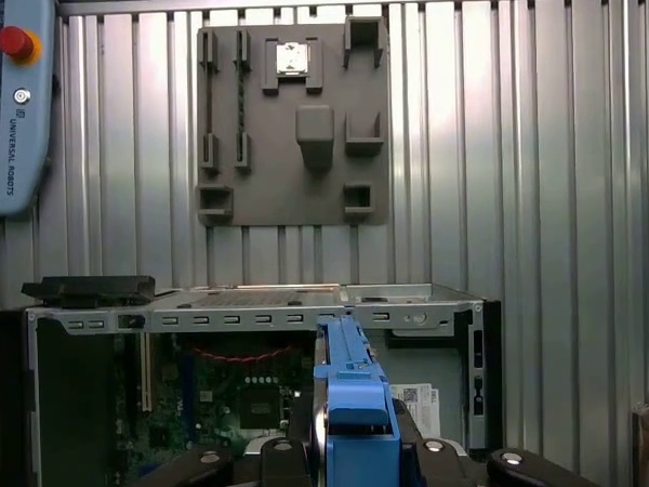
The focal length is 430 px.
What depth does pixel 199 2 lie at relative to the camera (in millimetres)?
476

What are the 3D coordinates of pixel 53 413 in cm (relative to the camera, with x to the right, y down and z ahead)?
(-21.2, 13.3, 32.7)

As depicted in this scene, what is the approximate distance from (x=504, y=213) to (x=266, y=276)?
0.884ft

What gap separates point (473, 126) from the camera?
47.1cm

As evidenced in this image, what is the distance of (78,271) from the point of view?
475mm

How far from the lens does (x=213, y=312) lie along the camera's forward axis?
0.297 meters

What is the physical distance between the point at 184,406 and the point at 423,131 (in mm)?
396

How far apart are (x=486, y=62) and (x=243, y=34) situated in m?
0.263

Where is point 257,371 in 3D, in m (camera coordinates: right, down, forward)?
(-0.071, 0.136, 0.451)

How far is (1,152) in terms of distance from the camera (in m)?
0.440

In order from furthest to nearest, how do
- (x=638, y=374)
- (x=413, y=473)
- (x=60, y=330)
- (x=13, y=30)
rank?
(x=638, y=374) → (x=13, y=30) → (x=60, y=330) → (x=413, y=473)

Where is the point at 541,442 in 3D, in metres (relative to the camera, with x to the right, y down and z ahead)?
(0.239, 0.218, 0.464)

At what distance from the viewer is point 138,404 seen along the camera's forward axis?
0.445m

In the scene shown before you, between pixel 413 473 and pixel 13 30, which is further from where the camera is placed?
pixel 13 30

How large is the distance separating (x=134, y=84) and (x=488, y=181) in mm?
406

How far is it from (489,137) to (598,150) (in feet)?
0.396

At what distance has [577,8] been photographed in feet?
1.546

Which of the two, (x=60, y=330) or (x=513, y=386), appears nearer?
(x=60, y=330)

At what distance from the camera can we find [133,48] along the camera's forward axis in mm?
478

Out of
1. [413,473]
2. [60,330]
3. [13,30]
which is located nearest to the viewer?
[413,473]

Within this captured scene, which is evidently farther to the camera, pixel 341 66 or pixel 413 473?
pixel 341 66

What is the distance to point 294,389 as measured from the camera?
45.0 centimetres

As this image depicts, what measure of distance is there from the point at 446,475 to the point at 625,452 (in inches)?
19.86
